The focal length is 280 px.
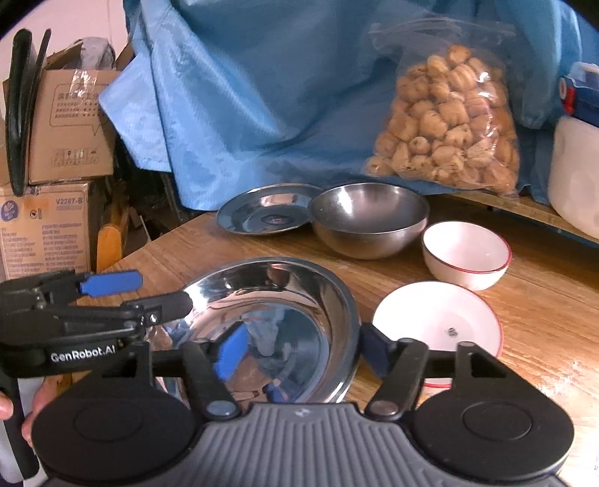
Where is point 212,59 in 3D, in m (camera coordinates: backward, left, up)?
(-0.329, 0.141, 0.310)

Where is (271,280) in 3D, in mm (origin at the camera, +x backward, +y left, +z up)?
(-190, 22, -15)

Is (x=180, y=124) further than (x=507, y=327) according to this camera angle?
Yes

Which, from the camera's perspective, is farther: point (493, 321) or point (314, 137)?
point (314, 137)

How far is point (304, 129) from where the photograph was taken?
16.24 inches

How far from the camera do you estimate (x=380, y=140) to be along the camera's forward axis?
0.897ft

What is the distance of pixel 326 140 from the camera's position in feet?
1.333

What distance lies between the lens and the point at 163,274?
0.316 meters

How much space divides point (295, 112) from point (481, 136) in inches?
11.08

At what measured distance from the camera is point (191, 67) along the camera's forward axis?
0.326 meters

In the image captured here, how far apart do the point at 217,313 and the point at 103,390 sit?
146mm

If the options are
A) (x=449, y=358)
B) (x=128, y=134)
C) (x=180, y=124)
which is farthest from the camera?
(x=180, y=124)

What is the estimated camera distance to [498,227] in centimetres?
30.3

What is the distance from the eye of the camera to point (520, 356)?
157 millimetres

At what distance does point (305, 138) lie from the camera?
0.422 metres

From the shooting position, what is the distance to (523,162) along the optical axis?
0.213m

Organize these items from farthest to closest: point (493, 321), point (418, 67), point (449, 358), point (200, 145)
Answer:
point (200, 145) → point (418, 67) → point (493, 321) → point (449, 358)

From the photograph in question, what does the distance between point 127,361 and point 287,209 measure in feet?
1.166

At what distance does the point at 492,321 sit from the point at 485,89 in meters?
0.214

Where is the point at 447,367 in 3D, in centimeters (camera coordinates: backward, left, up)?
(-7.8, -4.8, -3.6)

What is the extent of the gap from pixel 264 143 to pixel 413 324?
14.64 inches

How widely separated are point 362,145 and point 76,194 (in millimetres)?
482

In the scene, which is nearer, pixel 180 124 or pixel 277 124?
pixel 180 124
